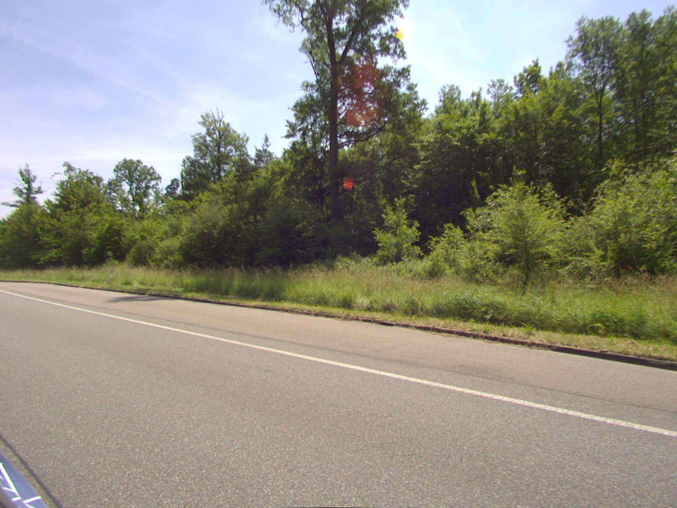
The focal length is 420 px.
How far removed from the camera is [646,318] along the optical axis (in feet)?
28.3

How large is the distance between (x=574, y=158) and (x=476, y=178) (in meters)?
8.41

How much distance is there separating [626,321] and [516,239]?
5905mm

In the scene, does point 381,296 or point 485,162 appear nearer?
point 381,296

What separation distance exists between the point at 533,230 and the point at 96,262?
1535 inches

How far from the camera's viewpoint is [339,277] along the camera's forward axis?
646 inches

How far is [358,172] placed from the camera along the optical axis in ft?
104

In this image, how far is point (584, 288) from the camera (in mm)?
11243

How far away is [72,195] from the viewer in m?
41.0

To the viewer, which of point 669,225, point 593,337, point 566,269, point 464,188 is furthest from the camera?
point 464,188

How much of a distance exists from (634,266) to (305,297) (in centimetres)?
1050

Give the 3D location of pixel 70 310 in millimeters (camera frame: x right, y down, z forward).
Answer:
(-8305, 1711, 12946)

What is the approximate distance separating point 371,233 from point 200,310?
13.8 m

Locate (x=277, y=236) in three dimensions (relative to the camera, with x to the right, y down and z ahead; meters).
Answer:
(-3.37, -0.94, 23.27)

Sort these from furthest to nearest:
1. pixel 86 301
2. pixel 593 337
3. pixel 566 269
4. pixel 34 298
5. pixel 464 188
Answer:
pixel 464 188
pixel 34 298
pixel 86 301
pixel 566 269
pixel 593 337

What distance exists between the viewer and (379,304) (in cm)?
1339

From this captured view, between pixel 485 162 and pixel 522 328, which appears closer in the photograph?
pixel 522 328

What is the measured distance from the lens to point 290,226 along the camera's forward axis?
23437mm

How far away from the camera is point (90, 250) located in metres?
40.6

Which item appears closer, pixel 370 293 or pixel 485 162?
pixel 370 293

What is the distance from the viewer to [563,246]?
1487 cm

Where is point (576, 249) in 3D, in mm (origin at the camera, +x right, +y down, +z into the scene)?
(8384, -142, 15034)

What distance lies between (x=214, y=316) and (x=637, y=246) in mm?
12233
